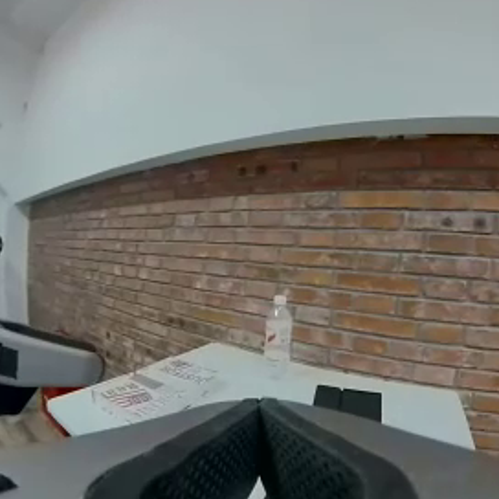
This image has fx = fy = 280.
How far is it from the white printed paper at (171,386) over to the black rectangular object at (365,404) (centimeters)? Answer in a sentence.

I'd say 41.5cm.

